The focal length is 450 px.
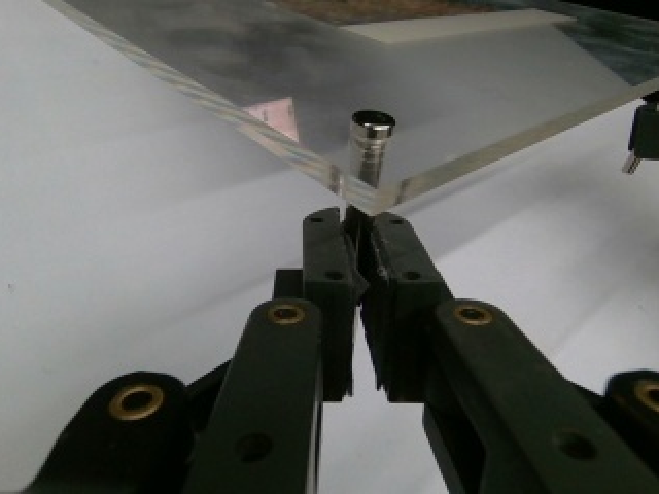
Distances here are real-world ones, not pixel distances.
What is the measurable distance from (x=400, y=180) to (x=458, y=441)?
1.78 inches

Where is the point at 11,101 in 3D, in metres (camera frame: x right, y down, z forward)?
(-0.146, -0.066, 0.201)

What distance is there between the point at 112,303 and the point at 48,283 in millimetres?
24

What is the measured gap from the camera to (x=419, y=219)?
0.240 metres

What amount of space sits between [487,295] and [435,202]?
6.0 cm

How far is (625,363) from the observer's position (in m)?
0.228

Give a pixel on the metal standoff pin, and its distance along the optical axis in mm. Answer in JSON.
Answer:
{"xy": [367, 145], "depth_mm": 87}

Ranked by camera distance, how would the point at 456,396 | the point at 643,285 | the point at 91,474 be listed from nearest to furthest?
the point at 91,474 < the point at 456,396 < the point at 643,285

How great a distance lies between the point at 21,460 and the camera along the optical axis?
0.415ft

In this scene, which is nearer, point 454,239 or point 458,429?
point 458,429

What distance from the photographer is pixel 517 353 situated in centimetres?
6.6

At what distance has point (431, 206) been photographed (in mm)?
250

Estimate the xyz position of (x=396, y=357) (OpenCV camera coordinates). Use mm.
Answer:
(13, 21, 84)

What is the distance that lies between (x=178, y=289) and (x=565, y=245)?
22.3 centimetres

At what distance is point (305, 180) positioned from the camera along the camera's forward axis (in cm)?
23.1

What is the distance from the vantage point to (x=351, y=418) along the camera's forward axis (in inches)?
6.51

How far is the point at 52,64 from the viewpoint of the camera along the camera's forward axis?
0.730 ft

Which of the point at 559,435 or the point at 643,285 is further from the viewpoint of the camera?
the point at 643,285
